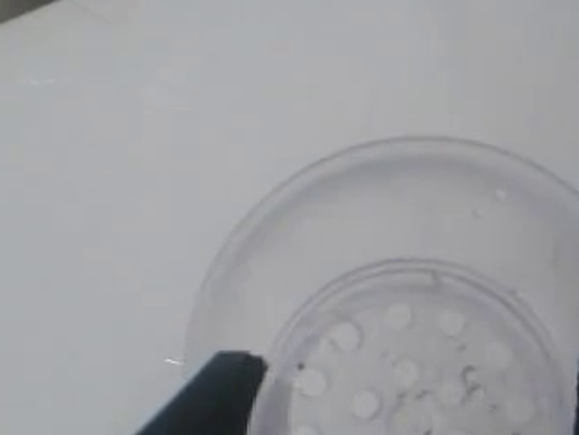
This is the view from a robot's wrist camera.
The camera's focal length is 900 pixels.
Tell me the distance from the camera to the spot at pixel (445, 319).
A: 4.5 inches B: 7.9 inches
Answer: A
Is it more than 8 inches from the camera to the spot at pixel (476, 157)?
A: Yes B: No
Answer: A
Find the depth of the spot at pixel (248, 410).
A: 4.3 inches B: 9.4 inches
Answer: A
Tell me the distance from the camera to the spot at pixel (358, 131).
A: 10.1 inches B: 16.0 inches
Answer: B
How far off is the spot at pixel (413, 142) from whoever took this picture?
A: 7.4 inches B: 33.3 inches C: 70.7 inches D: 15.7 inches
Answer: D
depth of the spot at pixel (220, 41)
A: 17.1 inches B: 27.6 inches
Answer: A
